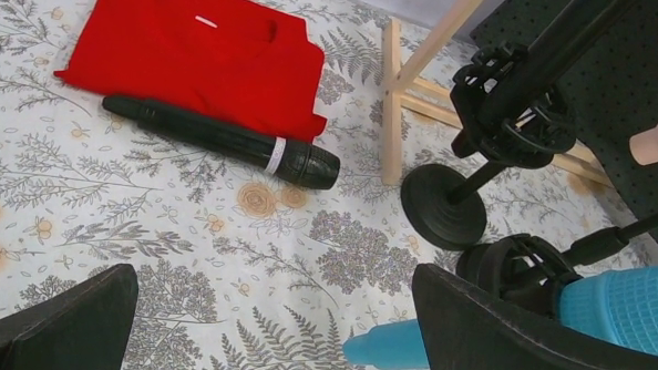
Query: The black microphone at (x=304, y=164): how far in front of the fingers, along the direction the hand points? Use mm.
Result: 250 millimeters
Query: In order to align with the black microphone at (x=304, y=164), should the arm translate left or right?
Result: right
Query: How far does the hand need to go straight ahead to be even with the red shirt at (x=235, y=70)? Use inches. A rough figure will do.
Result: 14 inches
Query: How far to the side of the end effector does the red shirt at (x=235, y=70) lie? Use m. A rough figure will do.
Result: left by 0.05 meters
